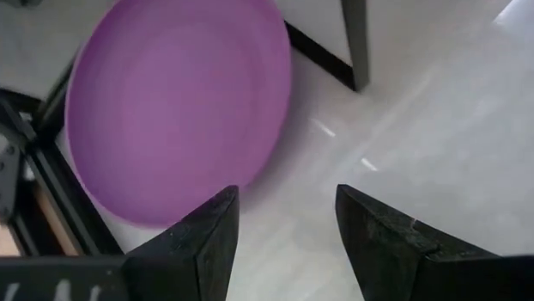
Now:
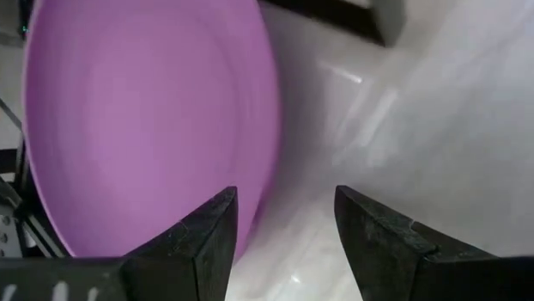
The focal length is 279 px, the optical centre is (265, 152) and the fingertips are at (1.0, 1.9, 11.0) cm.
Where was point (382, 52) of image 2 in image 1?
[353, 95]
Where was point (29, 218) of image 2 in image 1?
[36, 154]
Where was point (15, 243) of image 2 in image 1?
[11, 173]
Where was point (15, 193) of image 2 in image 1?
[32, 130]
